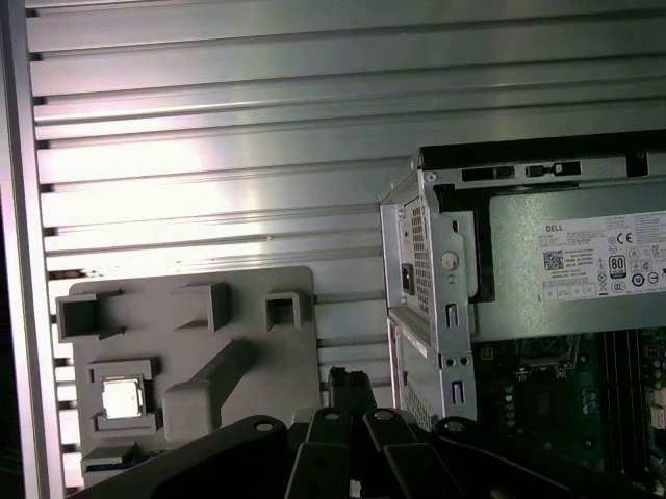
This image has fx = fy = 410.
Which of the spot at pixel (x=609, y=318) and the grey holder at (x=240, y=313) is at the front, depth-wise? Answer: It's the spot at pixel (x=609, y=318).
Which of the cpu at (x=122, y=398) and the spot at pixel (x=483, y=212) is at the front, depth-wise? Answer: It's the spot at pixel (x=483, y=212).
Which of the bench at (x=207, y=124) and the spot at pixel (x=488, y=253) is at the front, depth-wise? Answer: It's the spot at pixel (x=488, y=253).
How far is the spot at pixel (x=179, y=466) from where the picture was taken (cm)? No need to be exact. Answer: The depth is 9 centimetres.
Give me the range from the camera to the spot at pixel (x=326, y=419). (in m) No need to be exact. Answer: Maybe 0.11 metres.
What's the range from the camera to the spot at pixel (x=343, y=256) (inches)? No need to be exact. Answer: Roughly 15 inches.
